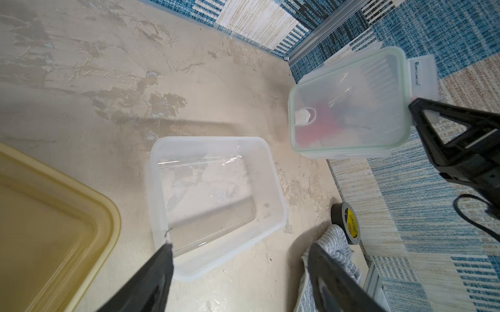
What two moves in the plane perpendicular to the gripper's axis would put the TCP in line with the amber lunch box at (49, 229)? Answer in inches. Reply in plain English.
The alignment correction needed for the amber lunch box at (49, 229) in the gripper frame is 6.9 inches to the left and 1.7 inches down.

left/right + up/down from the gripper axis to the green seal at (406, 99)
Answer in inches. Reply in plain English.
The alignment correction needed for the green seal at (406, 99) in gripper coordinates is 9.0 inches to the right and 1.5 inches up.

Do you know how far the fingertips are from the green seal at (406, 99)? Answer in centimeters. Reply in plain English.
Distance from the claw tips to the green seal at (406, 99) is estimated at 29.7 centimeters.

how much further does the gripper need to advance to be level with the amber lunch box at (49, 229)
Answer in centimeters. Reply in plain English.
In the pointing direction, the distance still to close between the jaws and the amber lunch box at (49, 229) is 4.9 centimeters.

